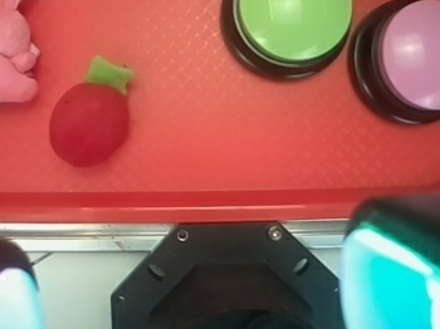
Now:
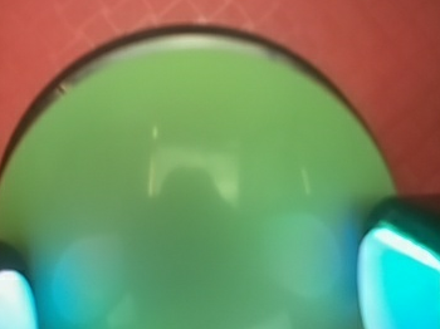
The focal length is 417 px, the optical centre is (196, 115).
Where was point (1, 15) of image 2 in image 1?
out of view
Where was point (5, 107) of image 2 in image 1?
out of view
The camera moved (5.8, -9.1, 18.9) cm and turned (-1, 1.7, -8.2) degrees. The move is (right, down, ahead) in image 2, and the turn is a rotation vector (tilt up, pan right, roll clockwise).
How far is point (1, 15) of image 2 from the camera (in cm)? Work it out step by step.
Match in image 1: out of view, so can't triangulate
Estimated depth ≈ 9.9 cm
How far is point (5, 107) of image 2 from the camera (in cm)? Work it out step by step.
Match in image 1: out of view, so can't triangulate
Estimated depth ≈ 9.9 cm
